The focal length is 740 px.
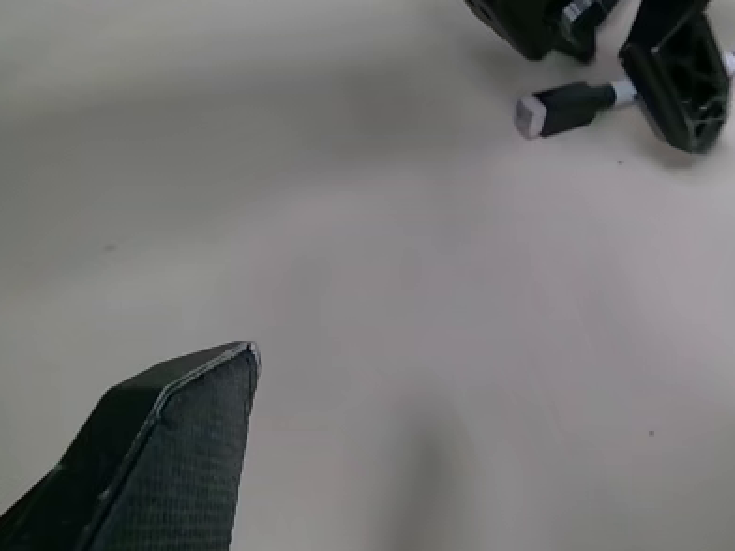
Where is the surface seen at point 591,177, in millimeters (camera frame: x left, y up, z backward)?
(-74, 32, -240)

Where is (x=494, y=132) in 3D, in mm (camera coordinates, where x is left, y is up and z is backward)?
(-44, 49, -254)

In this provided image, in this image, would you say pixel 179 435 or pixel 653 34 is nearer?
pixel 179 435

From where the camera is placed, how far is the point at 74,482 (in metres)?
0.065

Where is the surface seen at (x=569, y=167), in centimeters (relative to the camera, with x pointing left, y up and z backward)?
(-6.7, 3.6, -24.3)

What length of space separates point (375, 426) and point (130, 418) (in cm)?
11.1

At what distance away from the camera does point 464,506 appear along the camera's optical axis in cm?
16.2

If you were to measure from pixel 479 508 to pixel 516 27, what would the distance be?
153 millimetres

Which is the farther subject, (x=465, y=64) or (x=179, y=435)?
(x=465, y=64)

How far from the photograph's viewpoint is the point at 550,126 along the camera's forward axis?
24.9 cm

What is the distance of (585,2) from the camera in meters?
0.229

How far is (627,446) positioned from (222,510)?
0.374 ft

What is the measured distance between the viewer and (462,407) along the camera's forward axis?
180 mm

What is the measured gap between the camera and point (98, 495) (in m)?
0.063

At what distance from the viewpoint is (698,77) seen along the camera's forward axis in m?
0.226

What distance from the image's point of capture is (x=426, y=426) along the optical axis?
0.177m

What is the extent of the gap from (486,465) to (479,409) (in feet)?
0.051

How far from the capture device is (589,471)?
16.6 centimetres

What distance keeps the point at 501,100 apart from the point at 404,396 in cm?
13.1
